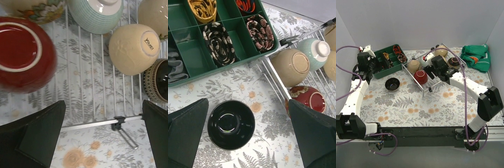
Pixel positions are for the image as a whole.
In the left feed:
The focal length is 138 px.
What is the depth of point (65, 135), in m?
0.29
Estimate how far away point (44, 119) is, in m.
0.10
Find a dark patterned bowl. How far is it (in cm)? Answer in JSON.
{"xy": [166, 79], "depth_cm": 28.6}
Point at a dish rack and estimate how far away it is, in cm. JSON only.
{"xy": [97, 122], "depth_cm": 25.4}
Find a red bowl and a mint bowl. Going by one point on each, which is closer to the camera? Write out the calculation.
Red bowl: pixel (18, 53), depth ≈ 16.4 cm
Mint bowl: pixel (96, 13), depth ≈ 23.4 cm
Comparison: 16.4 < 23.4
Answer: red bowl
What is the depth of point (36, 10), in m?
0.20
